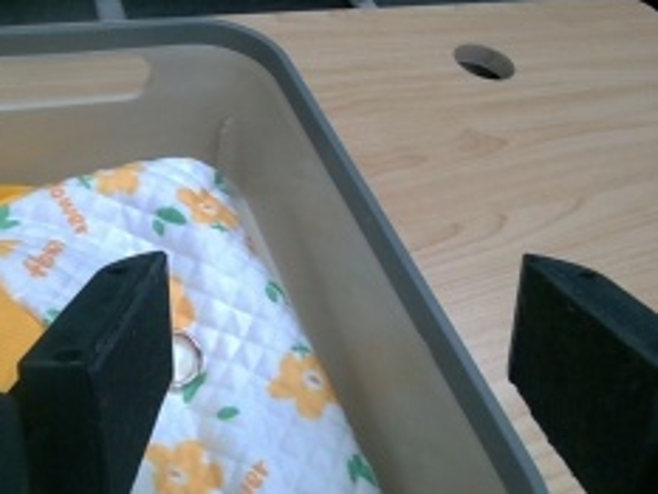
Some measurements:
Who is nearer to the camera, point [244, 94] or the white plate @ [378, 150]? No white plate in this image.
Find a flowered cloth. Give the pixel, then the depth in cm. [235, 390], 22.5 cm
